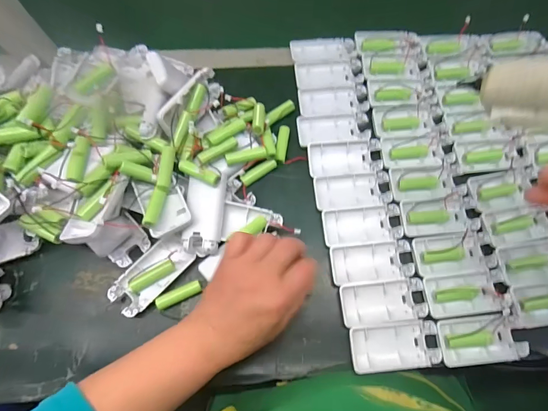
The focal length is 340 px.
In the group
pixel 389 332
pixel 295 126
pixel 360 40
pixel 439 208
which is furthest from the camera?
pixel 360 40

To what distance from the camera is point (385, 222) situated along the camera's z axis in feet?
1.337

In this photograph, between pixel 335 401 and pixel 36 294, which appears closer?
pixel 335 401

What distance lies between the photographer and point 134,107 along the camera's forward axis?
408 mm

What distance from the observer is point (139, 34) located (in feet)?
2.428

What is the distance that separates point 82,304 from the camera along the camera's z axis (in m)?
0.389

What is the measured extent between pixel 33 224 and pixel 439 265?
1.450ft

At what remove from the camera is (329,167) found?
1.453 feet

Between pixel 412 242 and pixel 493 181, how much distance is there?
0.438ft

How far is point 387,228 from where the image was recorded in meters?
0.405

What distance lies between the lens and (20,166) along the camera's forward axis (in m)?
0.368

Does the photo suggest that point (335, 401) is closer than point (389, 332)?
Yes

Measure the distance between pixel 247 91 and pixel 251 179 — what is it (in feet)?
0.538

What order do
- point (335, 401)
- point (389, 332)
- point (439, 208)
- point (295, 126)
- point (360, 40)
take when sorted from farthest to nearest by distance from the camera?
point (360, 40)
point (295, 126)
point (439, 208)
point (389, 332)
point (335, 401)

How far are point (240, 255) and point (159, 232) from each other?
0.107m

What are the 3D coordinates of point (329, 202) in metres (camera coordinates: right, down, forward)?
(0.073, -0.004, 0.429)

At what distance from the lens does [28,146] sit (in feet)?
1.194

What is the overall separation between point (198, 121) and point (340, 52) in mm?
235

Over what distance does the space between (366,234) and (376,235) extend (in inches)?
0.48

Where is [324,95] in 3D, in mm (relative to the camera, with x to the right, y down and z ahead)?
(72, -155, 473)

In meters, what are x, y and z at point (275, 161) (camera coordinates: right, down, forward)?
(0.003, -0.056, 0.430)

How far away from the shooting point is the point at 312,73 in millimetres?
487
